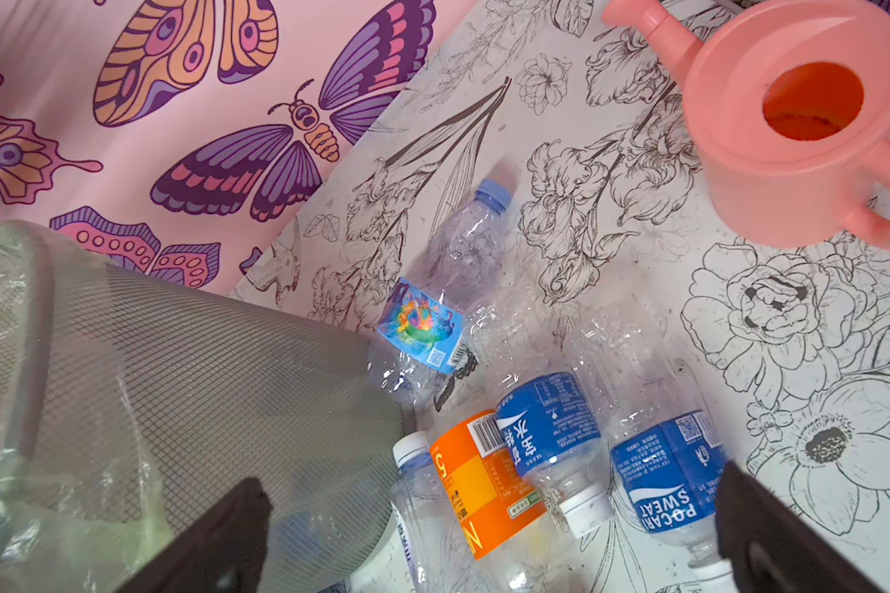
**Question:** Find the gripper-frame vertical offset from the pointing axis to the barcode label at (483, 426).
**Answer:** Down: 6.9 in.

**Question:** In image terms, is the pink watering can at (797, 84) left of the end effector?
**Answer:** No.

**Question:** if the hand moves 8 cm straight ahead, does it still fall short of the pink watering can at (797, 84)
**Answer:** Yes.

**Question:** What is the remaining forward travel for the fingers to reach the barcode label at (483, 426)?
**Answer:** 7.3 in.

